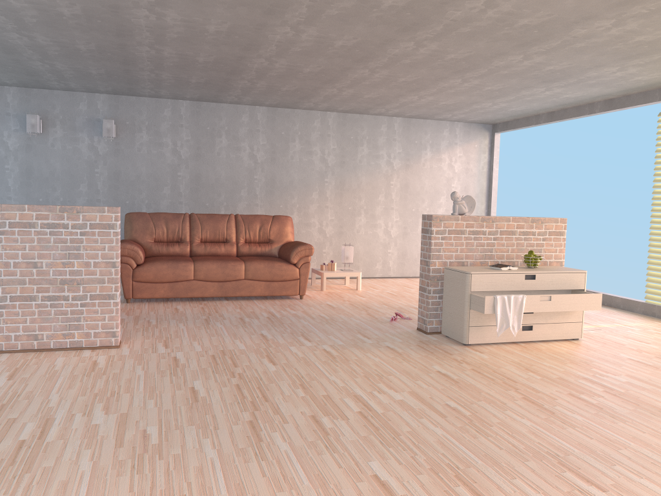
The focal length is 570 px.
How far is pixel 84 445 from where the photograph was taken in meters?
2.60

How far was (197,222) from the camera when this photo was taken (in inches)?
276

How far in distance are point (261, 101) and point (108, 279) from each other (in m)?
4.17

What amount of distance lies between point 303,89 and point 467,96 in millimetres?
1985

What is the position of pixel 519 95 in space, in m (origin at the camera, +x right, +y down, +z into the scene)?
(2.23, -1.80, 6.76)

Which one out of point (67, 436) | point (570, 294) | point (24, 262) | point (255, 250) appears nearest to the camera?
point (67, 436)

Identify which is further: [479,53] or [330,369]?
[479,53]

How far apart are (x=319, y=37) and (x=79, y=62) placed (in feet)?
8.82

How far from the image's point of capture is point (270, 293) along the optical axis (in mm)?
6573

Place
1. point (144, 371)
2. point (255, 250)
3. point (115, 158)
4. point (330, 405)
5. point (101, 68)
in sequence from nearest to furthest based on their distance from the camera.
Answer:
1. point (330, 405)
2. point (144, 371)
3. point (101, 68)
4. point (255, 250)
5. point (115, 158)

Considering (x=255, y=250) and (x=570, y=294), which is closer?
(x=570, y=294)

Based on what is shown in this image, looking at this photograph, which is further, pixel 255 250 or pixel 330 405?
pixel 255 250

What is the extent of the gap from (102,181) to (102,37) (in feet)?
10.1

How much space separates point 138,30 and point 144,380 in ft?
9.15

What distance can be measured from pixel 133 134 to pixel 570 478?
6815mm

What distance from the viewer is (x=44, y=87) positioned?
23.5ft

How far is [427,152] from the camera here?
8910mm

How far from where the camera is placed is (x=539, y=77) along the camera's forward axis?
5811 millimetres

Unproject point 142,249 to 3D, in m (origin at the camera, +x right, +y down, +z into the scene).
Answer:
(-2.15, 0.02, 6.56)

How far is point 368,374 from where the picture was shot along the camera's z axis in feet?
12.5

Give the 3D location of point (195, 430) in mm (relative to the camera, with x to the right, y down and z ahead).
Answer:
(-661, 895, 2811)

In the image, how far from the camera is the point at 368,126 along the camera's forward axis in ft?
28.2

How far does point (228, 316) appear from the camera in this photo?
559 cm
